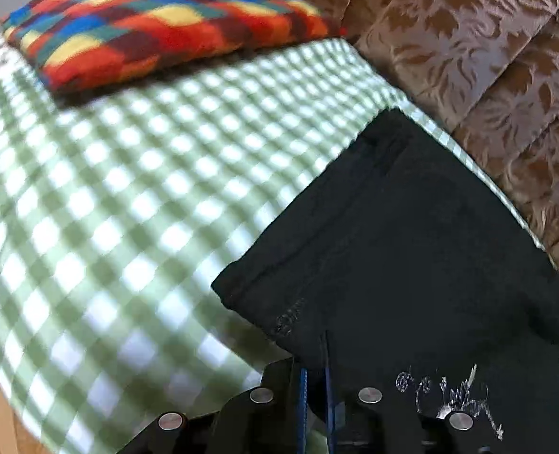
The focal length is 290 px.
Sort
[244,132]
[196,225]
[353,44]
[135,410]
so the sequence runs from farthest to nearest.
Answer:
1. [353,44]
2. [244,132]
3. [196,225]
4. [135,410]

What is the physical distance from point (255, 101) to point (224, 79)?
0.141 ft

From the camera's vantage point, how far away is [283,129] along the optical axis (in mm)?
260

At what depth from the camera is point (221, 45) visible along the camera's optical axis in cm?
25.4

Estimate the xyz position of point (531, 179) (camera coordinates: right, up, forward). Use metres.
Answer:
(0.404, 0.097, 0.347)

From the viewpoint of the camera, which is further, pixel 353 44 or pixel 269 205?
pixel 353 44

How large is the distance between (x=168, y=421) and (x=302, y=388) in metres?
0.041

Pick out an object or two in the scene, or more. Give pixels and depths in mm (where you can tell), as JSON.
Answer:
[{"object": "green-and-white checked cloth", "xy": [101, 196], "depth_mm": 151}, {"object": "brown floral curtain", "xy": [553, 67]}, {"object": "black pants", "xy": [410, 253]}]

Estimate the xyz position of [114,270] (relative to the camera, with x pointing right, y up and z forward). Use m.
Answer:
(-0.086, -0.019, 0.134)

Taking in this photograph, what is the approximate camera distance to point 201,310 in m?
0.142

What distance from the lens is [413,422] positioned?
0.056 m

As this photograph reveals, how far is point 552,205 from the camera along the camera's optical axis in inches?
13.56

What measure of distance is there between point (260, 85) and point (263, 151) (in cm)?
10.4

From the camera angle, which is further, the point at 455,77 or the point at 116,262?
the point at 455,77

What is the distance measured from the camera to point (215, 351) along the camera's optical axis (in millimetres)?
132

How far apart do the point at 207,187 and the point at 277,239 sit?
5.8cm

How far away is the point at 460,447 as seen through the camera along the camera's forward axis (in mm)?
44

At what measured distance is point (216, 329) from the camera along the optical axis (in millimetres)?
139
